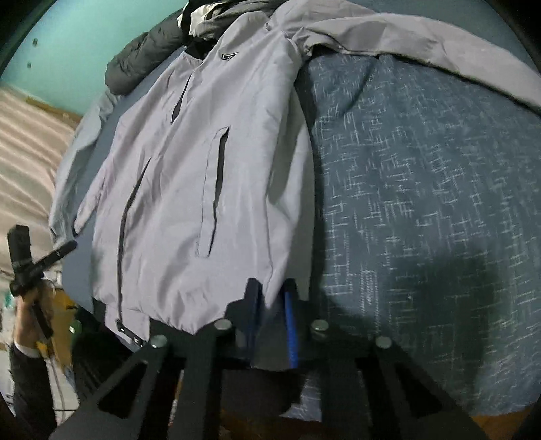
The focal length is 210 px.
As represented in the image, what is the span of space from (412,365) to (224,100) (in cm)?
28.7

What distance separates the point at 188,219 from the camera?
0.613 feet

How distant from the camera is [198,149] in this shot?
21.4cm

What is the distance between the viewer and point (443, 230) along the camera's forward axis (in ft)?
0.31

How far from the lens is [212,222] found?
167 millimetres

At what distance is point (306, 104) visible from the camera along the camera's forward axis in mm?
181

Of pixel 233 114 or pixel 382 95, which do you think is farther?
pixel 233 114

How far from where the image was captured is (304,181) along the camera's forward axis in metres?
0.14

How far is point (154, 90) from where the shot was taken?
31.4cm

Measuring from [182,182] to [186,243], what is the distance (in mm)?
76

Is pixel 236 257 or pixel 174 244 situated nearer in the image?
pixel 236 257

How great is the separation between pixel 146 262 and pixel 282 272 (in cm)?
17.3

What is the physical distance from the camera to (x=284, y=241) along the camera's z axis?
119 mm

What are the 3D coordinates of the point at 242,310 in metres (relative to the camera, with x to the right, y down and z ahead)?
(-0.012, 0.035, 0.090)

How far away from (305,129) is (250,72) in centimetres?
14.2

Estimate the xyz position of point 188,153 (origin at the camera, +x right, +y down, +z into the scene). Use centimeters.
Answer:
(-9.6, -9.4, 22.1)

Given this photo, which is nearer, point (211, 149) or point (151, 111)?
point (211, 149)
